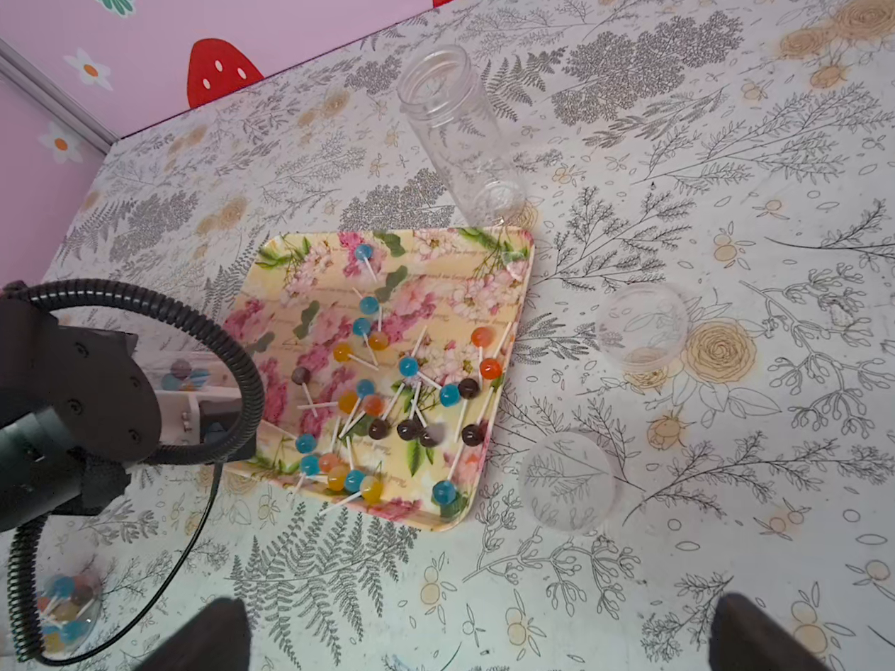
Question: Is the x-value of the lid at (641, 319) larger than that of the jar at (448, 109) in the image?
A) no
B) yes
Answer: B

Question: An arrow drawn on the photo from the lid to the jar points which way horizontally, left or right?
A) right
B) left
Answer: B

